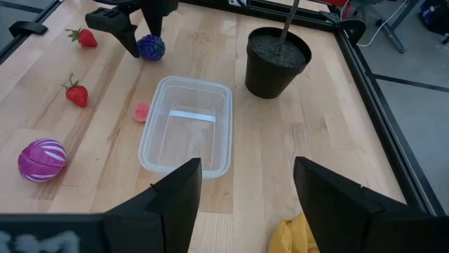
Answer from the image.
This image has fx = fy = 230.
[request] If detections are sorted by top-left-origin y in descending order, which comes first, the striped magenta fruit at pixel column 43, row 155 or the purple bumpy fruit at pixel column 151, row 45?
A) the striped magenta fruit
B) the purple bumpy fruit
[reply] A
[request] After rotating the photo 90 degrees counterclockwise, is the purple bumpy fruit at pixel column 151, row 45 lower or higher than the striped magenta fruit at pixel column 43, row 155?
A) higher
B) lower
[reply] A
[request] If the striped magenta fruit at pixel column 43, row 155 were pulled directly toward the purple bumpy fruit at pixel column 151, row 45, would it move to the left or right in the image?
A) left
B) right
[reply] B
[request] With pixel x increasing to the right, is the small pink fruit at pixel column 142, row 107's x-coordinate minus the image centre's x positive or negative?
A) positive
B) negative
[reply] B
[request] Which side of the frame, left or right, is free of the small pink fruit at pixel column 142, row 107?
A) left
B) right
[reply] B
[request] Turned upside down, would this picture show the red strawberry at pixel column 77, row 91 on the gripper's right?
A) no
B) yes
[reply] B
